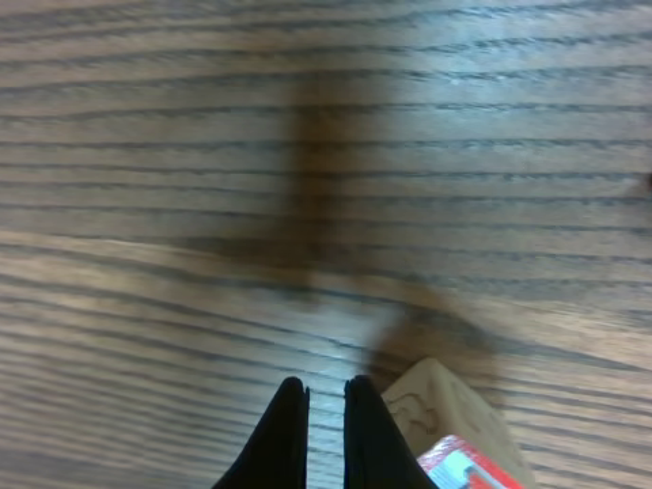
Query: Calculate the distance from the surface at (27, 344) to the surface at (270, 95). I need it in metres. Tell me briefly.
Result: Roughly 0.10 metres.
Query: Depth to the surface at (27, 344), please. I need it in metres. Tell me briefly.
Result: Roughly 0.12 metres.
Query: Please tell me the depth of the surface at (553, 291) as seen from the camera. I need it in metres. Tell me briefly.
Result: Depth: 0.11 metres.
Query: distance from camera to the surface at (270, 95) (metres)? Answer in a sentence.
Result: It's about 0.10 metres away.
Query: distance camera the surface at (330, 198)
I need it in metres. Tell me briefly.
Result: Approximately 0.11 metres.
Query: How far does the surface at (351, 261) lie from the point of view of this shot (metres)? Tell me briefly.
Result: 0.11 metres or so.
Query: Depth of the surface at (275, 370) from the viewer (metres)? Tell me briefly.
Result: About 0.12 metres from the camera.
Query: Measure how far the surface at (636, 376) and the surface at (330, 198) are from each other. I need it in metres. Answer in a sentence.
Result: It's about 0.09 metres.
